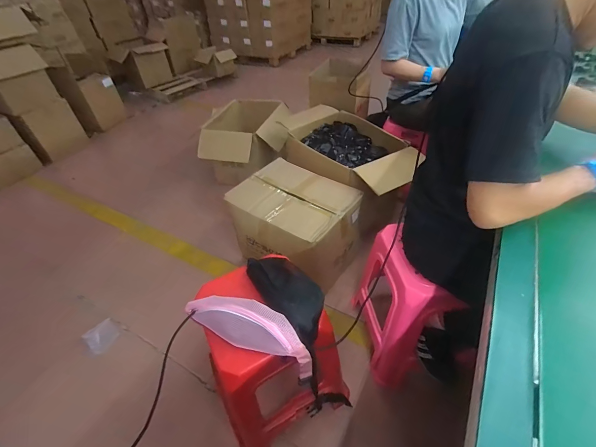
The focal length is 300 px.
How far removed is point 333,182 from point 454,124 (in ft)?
2.392

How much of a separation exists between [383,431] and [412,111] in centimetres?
138.1

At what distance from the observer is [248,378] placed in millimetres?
702

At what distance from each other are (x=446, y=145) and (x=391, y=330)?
0.591 meters

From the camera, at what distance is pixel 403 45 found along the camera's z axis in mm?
1222

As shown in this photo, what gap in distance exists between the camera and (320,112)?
2021 mm

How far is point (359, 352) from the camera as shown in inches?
42.84

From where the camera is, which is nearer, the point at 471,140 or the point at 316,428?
the point at 471,140

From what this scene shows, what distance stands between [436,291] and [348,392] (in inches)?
20.66

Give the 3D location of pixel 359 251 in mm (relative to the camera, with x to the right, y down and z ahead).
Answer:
(306, 139, 1477)

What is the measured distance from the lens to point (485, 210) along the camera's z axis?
1.728 ft

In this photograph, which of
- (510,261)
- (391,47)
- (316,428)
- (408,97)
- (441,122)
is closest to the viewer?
(510,261)

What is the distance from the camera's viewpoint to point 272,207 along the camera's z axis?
125.1cm

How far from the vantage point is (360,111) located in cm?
208.7

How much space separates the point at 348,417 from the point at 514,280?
822 mm

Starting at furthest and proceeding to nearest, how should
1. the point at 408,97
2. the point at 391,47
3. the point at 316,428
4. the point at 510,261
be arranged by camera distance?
1. the point at 408,97
2. the point at 391,47
3. the point at 316,428
4. the point at 510,261

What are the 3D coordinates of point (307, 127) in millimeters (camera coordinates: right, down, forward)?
(58, -577, 1775)

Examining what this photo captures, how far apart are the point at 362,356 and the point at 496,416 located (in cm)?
81.0

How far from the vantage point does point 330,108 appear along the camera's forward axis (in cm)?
206.3

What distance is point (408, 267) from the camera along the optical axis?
84.4cm

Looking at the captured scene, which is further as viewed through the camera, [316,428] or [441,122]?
[316,428]

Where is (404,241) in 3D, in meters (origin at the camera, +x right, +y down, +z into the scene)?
(0.306, 0.052, 0.853)
